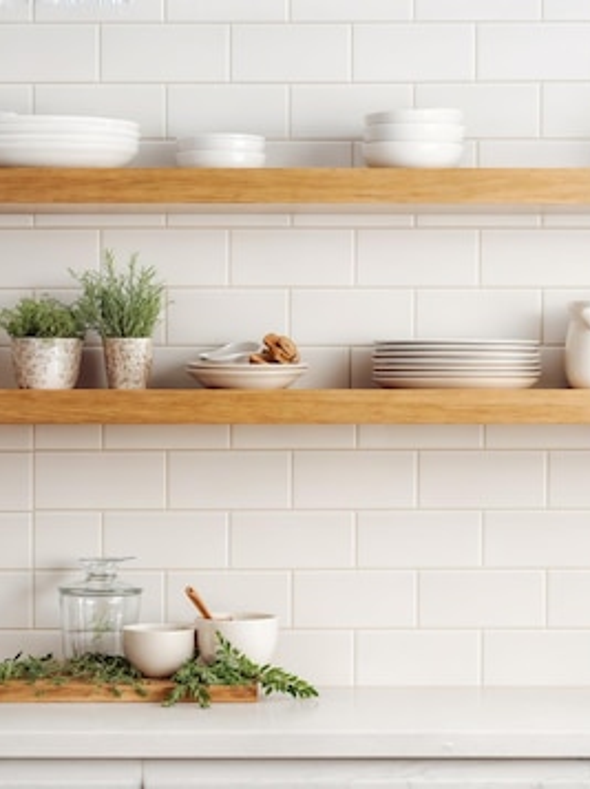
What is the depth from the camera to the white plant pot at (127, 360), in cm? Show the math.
Edge pixels: (127, 337), (127, 390)
Real size across the view ≈ 9.9 cm
Size in the image = 390 − 337 = 53 px
Focal length ≈ 1870 px
Distance = focal length × real size / size in the image = 1870 × 9.9 / 53 = 349.3 cm
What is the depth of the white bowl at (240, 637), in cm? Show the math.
Edge pixels: (196, 638), (278, 638)
Real size across the view ≈ 15.3 cm
Size in the image = 278 − 196 = 82 px
Distance = focal length × real size / size in the image = 1870 × 15.3 / 82 = 348.9 cm
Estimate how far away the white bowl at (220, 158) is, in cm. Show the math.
Edge pixels: (175, 158), (265, 158)
Real size across the view ≈ 16.7 cm
Size in the image = 265 − 175 = 90 px
Distance = focal length × real size / size in the image = 1870 × 16.7 / 90 = 347.0 cm
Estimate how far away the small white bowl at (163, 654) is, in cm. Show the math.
Edge pixels: (122, 649), (195, 649)
Real size across the view ≈ 13.6 cm
Size in the image = 195 − 122 = 73 px
Distance = focal length × real size / size in the image = 1870 × 13.6 / 73 = 348.4 cm
